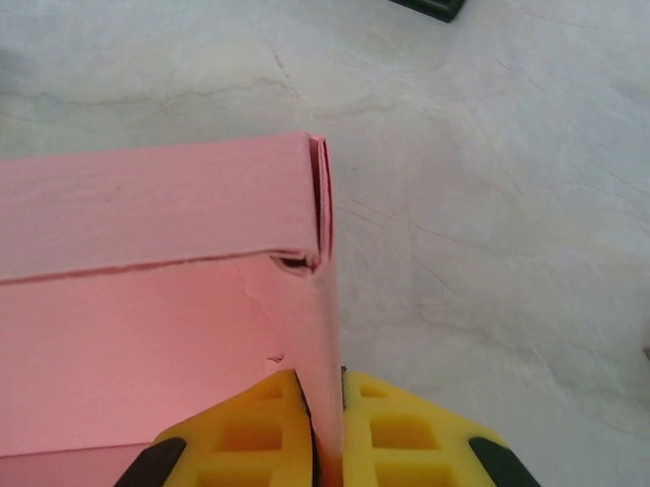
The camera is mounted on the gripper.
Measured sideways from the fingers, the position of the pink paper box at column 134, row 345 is 6.5 cm to the left.
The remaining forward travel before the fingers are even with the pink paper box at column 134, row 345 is 3.7 cm.
